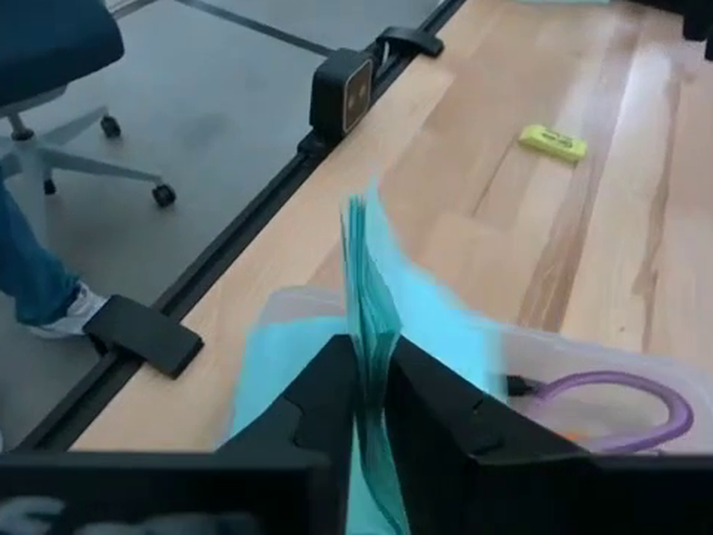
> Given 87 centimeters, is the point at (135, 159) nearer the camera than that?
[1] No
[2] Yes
[1] No
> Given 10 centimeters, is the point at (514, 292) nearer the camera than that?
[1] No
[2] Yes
[1] No
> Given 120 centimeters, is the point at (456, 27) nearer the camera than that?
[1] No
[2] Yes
[2] Yes
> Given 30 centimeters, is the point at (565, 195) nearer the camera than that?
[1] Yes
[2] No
[2] No
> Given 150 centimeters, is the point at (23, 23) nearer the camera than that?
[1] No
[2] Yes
[2] Yes
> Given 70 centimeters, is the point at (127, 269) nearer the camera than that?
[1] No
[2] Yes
[1] No
